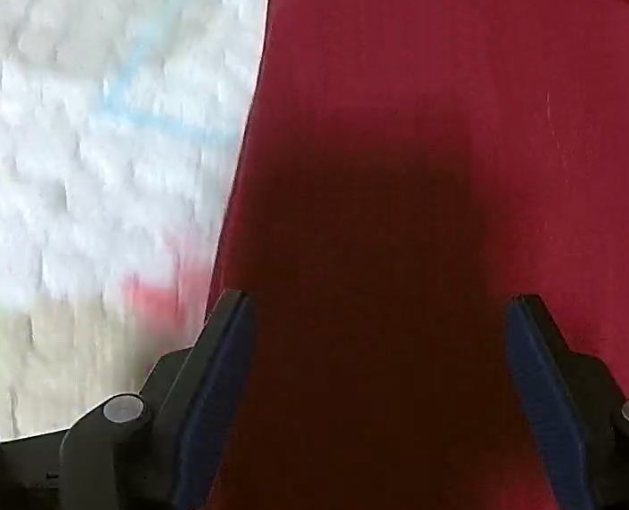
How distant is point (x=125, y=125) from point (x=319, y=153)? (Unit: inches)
That's roughly 2.8in.
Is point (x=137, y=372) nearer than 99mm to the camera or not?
no
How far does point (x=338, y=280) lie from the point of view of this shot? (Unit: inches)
6.5in or so.
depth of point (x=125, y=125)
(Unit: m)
Depth: 0.184m.
